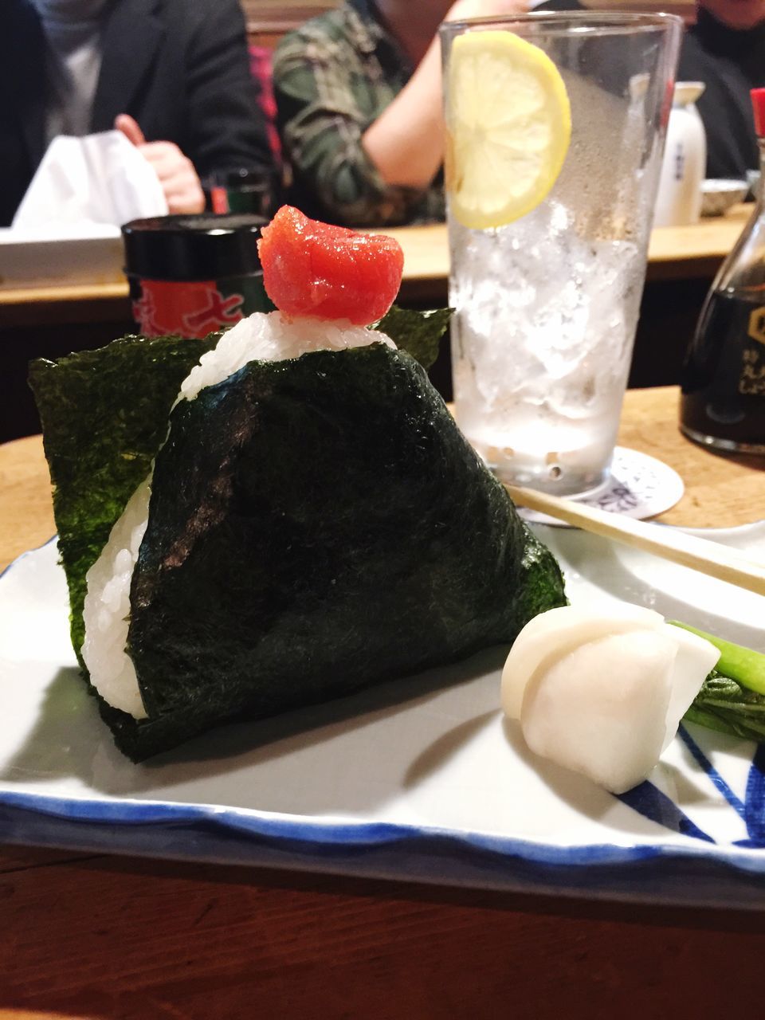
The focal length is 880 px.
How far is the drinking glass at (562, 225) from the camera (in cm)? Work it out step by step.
Edges: (559, 12), (559, 496)
Actual size ≈ 15.6 cm
Size in the image = 496 − 12 = 484 px
Depth = focal length × actual size ÷ size in the image = 880 × 15.6 ÷ 484 = 28.4 cm
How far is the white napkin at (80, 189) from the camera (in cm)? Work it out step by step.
Edges: (12, 220), (167, 210)
Actual size ≈ 11.3 cm
Size in the image = √((167 − 12)² + (220 − 210)²) = 155 px
Depth = focal length × actual size ÷ size in the image = 880 × 11.3 ÷ 155 = 64.2 cm
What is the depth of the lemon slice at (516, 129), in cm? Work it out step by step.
Edges: (503, 30), (503, 227)
Actual size ≈ 5.8 cm
Size in the image = 227 − 30 = 197 px
Depth = focal length × actual size ÷ size in the image = 880 × 5.8 ÷ 197 = 25.9 cm
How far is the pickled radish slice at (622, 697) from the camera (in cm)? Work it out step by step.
Edges: (515, 639), (677, 730)
Actual size ≈ 3.5 cm
Size in the image = √((677 − 515)² + (730 − 639)²) = 186 px
Depth = focal length × actual size ÷ size in the image = 880 × 3.5 ÷ 186 = 16.6 cm
